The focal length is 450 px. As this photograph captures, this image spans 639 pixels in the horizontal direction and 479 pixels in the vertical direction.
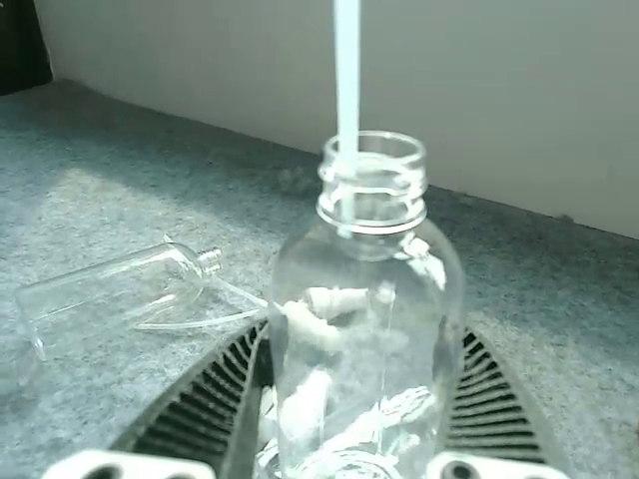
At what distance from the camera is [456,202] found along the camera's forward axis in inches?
16.87

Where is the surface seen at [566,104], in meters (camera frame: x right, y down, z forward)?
(0.193, -0.112, 0.371)

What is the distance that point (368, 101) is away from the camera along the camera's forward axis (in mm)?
448

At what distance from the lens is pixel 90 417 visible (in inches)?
8.61

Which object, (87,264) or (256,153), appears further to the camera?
(256,153)

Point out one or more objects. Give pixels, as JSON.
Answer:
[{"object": "clear upright bottle", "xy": [364, 329]}, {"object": "clear uncapped bottle", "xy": [110, 294]}]

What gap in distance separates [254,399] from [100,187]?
0.375 m

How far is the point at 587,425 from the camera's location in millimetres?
233

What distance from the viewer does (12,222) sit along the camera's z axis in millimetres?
355

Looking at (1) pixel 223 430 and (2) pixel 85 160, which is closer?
(1) pixel 223 430

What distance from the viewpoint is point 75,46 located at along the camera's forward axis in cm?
59.9

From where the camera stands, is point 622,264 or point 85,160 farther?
point 85,160

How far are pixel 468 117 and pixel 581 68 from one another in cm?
9.4

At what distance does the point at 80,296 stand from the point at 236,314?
0.101 m

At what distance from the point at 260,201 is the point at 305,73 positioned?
153 millimetres

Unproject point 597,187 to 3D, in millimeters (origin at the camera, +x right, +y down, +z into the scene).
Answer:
(230, -46, 391)

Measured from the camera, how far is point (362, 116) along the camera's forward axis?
458mm

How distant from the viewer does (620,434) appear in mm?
230
